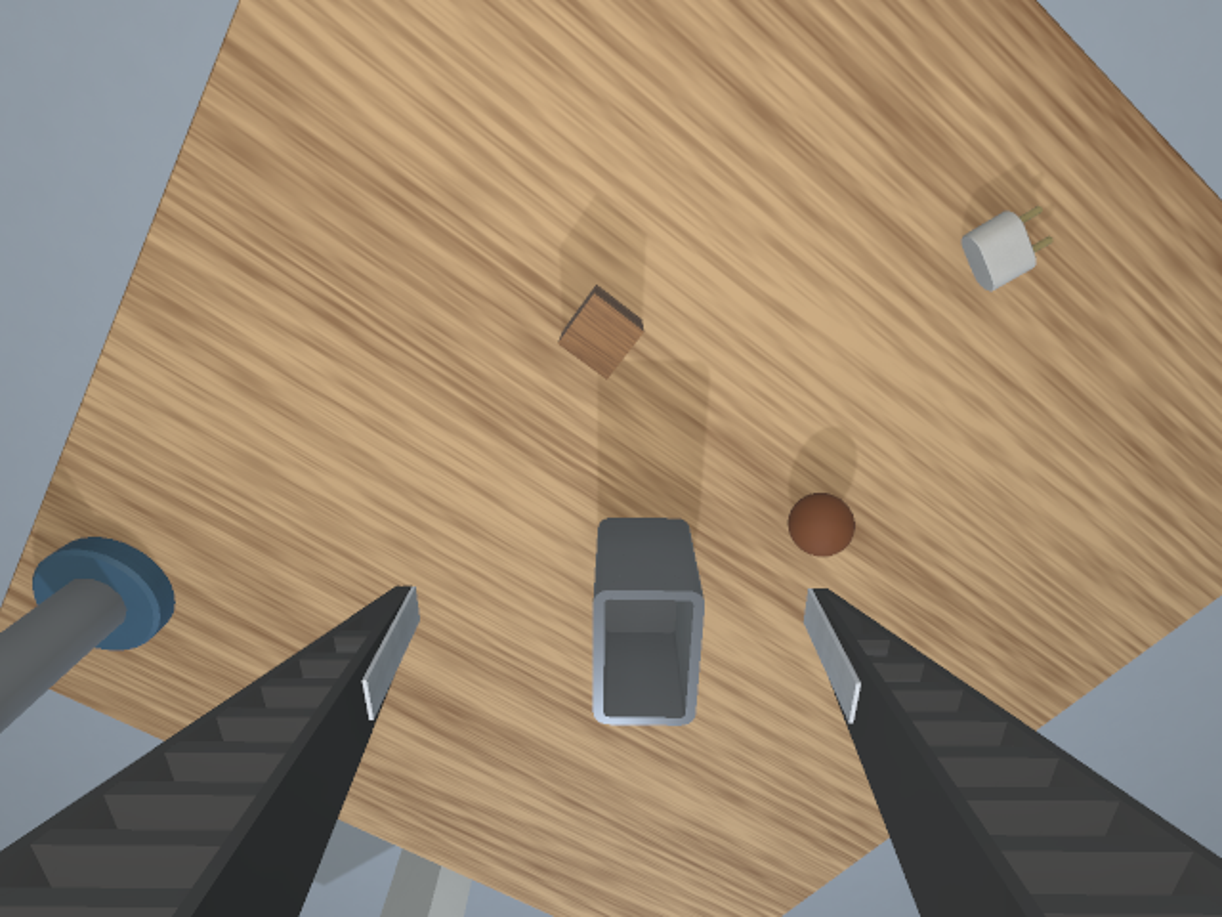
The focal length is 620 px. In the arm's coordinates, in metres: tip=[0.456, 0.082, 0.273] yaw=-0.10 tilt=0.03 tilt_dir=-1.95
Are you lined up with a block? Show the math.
Block: pixel (602, 333)
Spot straight below the gripper: (616, 326)
Gap right in the image ≈ -0.009 m
Gap up in the image ≈ -0.004 m
Image right, in the arm's axes = (cos(yaw), sin(yaw)) = (cos(-0.10), sin(-0.10)) = (0.995, -0.100)
Image up, in the arm's axes = (-sin(yaw), cos(yaw)) = (0.100, 0.995)
Move = gap right × image right + gap up × image up = -0.009 × (0.995, -0.100) + (-0.004) × (0.100, 0.995) = (-0.009, -0.003) m
New position = tip + move = (0.456, 0.082) + (-0.009, -0.003) = (0.447, 0.079) m
Length of the move = √((-0.009)² + (-0.003)²) = 0.009 m
Lined up (within 0.02 m)? 0.009 < 0.02, so yes
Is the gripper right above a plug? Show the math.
Plug: pixel (1001, 249)
Spot straight below the gripper: (616, 326)
Gap right in the image ≈ 0.213 m
Gap up in the image ≈ 0.040 m
Image right, in the arm's axes = (cos(yaw), sin(yaw)) = (cos(-0.10), sin(-0.10)) = (0.995, -0.100)
Image up, in the arm's axes = (-sin(yaw), cos(yaw)) = (0.100, 0.995)
Move = gap right × image right + gap up × image up = 0.213 × (0.995, -0.100) + 0.040 × (0.100, 0.995) = (0.216, 0.019) m
New position = tip + move = (0.456, 0.082) + (0.216, 0.019) = (0.672, 0.101) m
Length of the move = √(0.216² + 0.019²) = 0.217 m
Lined up (within 0.02 m)? 0.217 ≥ 0.02, so no
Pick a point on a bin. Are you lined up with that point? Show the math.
Bin: pixel (646, 625)
Spot straight below the gripper: (616, 326)
Gap right in the image ≈ 0.023 m
Gap up in the image ≈ -0.235 m
Image right, in the arm's axes = (cos(yaw), sin(yaw)) = (cos(-0.10), sin(-0.10)) = (0.995, -0.100)
Image up, in the arm's axes = (-sin(yaw), cos(yaw)) = (0.100, 0.995)
Move = gap right × image right + gap up × image up = 0.023 × (0.995, -0.100) + (-0.235) × (0.100, 0.995) = (-0.001, -0.236) m
New position = tip + move = (0.456, 0.082) + (-0.001, -0.236) = (0.455, -0.154) m
Length of the move = √((-0.001)² + (-0.236)²) = 0.236 m
Lined up (within 0.02 m)? 0.236 ≥ 0.02, so no
